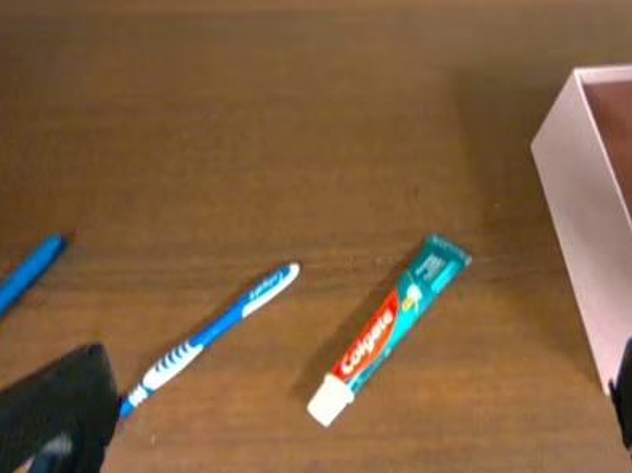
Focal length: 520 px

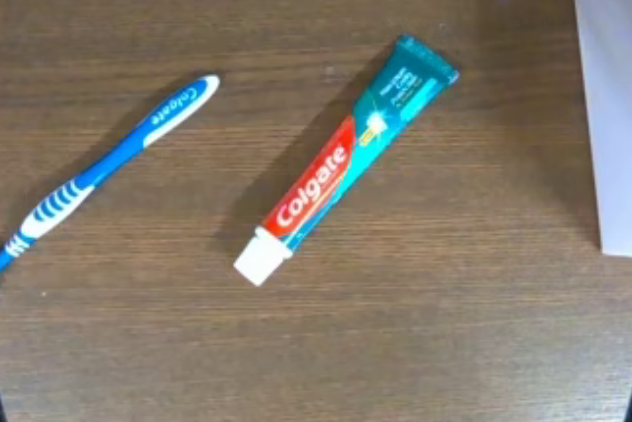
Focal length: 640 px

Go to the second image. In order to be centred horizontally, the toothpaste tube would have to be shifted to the left.
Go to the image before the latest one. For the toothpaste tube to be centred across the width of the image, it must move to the left.
